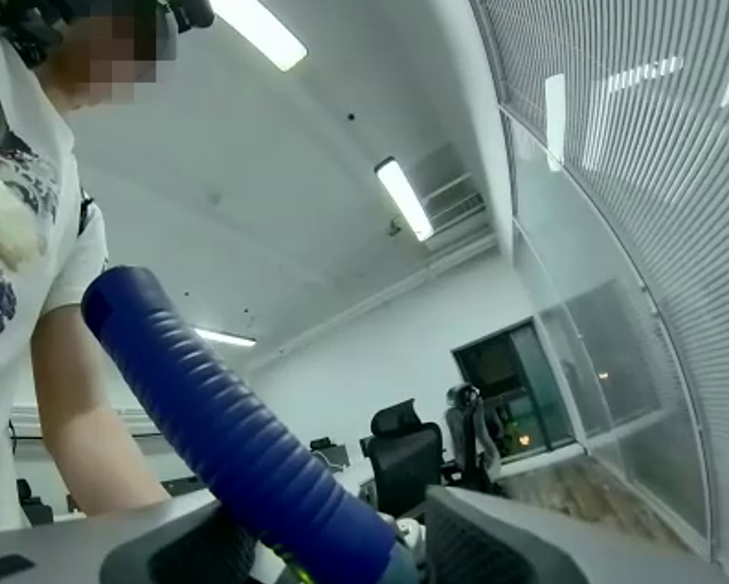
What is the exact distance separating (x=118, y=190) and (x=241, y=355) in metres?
4.049

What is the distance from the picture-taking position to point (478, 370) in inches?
153.93

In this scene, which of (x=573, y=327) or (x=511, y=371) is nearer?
(x=573, y=327)

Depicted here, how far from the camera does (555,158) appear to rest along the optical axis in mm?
1276

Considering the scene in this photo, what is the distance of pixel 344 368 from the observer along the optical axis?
4627 millimetres

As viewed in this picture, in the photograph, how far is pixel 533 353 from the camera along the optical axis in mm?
3663

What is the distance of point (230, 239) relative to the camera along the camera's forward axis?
3317 millimetres

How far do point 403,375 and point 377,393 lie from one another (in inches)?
20.90

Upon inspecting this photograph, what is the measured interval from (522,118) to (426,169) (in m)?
2.303

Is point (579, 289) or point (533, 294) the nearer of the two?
point (579, 289)

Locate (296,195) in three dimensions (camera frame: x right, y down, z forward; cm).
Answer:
(-79.5, -118.2, 326.0)

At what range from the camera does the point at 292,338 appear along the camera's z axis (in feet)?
16.599

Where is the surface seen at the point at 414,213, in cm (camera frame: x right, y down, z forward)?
(52.6, -83.0, 294.8)

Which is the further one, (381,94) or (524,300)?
(524,300)

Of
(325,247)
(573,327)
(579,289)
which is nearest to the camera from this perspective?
(579,289)

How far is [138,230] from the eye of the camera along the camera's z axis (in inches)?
103.69

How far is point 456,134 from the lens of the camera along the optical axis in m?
2.887

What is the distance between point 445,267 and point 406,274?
24.32 inches

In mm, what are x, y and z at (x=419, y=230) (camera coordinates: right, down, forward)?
(631, -710, 3197)

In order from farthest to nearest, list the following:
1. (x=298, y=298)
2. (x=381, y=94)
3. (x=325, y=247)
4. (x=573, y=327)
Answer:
(x=298, y=298) → (x=325, y=247) → (x=381, y=94) → (x=573, y=327)

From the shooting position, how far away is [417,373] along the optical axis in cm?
411.2

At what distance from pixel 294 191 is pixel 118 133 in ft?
6.394

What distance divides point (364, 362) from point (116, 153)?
4.310 metres
